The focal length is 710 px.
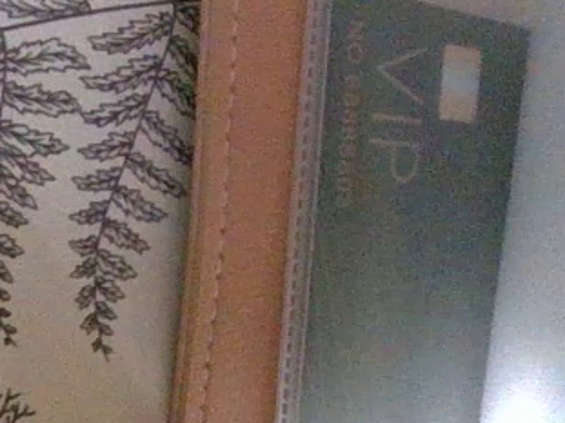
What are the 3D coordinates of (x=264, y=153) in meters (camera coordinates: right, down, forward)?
(-0.003, -0.008, 0.096)

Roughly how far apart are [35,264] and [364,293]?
0.160ft

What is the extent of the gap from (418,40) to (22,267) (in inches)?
2.70

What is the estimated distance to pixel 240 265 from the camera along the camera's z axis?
0.311ft

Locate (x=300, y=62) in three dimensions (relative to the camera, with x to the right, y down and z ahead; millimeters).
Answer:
(2, -20, 99)

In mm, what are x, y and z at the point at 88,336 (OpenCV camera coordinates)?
(-24, 16, 85)

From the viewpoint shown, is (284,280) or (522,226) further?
(522,226)

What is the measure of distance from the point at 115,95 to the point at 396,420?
66 millimetres

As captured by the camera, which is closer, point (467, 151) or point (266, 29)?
point (266, 29)

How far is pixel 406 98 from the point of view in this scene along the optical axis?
11.0 cm

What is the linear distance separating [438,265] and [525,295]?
0.062ft

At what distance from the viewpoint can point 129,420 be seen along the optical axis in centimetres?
9.0

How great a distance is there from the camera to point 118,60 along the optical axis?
0.086 meters

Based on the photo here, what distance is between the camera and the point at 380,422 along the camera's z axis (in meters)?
0.110

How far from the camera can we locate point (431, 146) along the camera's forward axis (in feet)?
0.374

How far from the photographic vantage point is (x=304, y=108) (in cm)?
9.9

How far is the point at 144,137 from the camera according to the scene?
8.9cm

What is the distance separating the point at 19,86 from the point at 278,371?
0.051 metres

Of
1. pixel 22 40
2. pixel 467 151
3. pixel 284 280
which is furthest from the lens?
pixel 467 151

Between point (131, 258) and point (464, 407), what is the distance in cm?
6.5

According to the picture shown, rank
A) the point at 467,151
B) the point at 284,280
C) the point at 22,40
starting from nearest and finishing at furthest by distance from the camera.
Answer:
the point at 22,40, the point at 284,280, the point at 467,151

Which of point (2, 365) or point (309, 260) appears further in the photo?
point (309, 260)

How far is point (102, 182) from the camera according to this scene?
85 mm
